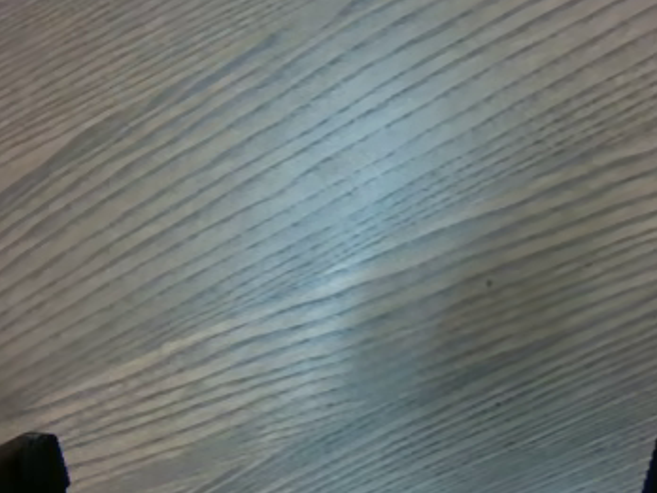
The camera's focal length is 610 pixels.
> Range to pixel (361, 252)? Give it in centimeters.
30.5
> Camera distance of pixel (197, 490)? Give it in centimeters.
32.1
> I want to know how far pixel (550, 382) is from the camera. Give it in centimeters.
29.4
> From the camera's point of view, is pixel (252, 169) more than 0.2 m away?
Yep.
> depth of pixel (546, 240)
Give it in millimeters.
292
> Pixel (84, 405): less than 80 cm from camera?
Yep.
